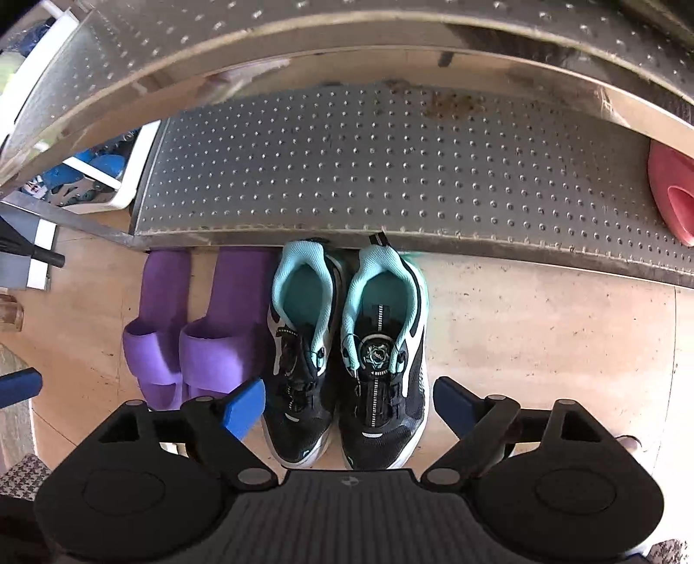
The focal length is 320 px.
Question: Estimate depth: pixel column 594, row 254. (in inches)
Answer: 12.0 in.

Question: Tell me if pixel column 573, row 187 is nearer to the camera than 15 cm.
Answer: No.

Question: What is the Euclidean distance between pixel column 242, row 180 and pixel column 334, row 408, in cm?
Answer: 30.0 cm.

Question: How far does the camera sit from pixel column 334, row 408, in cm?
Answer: 33.7 cm.

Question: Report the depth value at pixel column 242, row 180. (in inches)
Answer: 14.8 in.

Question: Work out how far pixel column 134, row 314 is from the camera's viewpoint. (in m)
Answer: 0.454 m.

